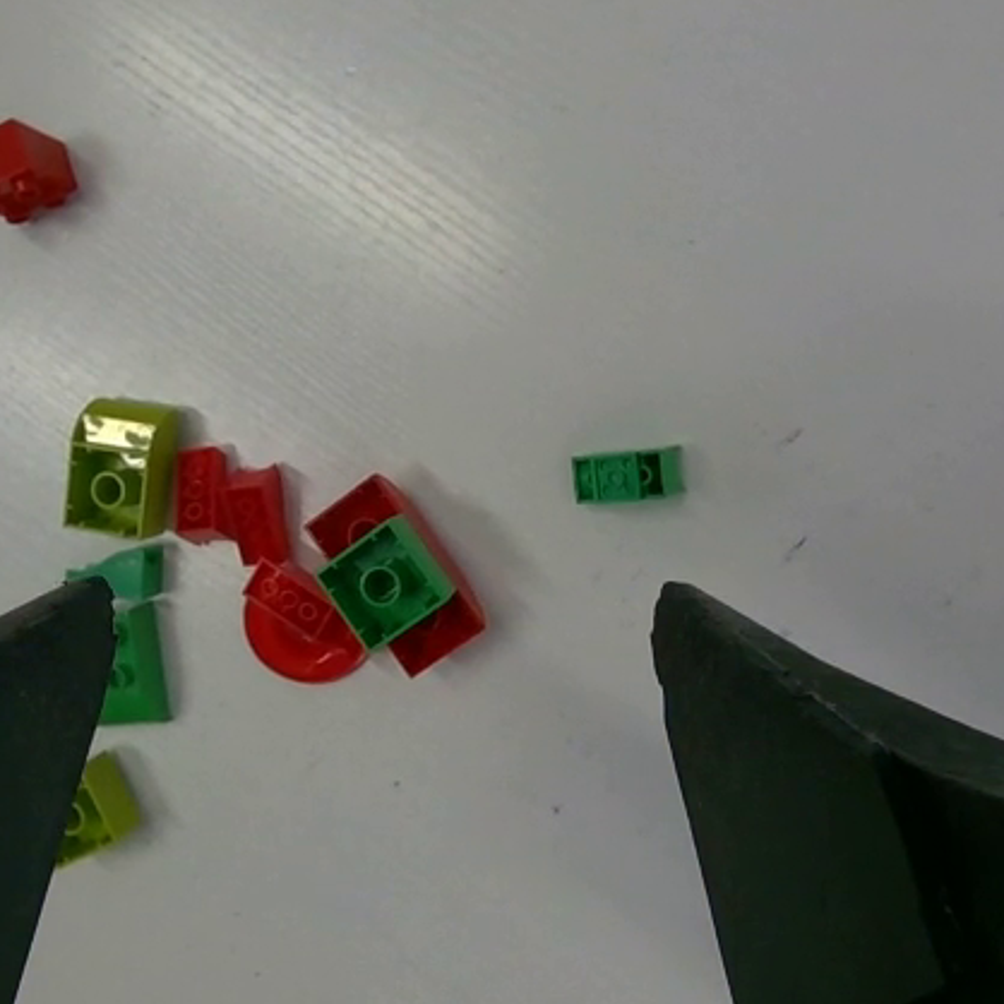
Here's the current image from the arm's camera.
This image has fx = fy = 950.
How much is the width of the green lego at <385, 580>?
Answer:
roughly 35 millimetres
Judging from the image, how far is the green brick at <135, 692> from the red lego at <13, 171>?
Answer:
roughly 190 millimetres
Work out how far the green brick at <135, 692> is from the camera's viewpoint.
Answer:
roughly 347 millimetres
